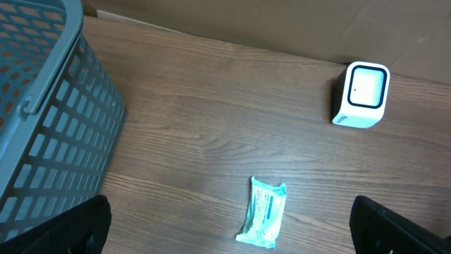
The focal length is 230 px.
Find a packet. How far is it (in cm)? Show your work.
Location: (258, 233)
Edges: (248, 209), (281, 217)
Size in the image = sqrt((281 - 248)^2 + (217 - 209)^2) = 34 px
Actual size ≈ 6.5 cm
Distance = focal length * actual size / size in the image = 230 * 6.5 / 34 = 44.0 cm
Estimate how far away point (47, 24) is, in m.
0.427
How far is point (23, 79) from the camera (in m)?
0.511
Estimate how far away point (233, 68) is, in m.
0.567
